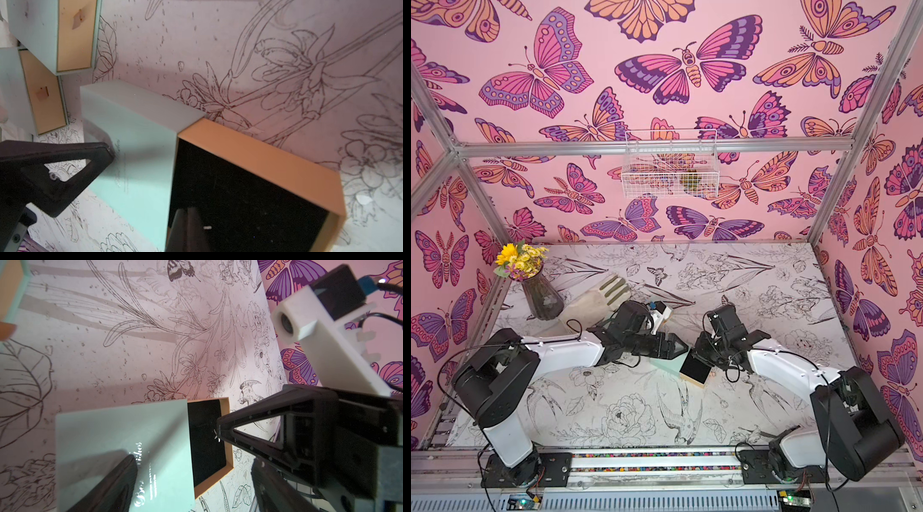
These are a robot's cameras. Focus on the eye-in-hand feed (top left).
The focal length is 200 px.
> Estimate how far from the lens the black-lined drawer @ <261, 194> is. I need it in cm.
11.1 cm
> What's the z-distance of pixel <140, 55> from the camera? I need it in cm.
15.0 cm
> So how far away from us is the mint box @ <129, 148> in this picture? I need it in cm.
13.3 cm
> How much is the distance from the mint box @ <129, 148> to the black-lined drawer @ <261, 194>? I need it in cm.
8.5 cm
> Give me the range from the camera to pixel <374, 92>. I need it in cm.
9.2 cm
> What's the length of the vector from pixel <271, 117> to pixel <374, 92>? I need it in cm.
4.5 cm
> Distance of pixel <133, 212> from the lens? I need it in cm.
15.4 cm
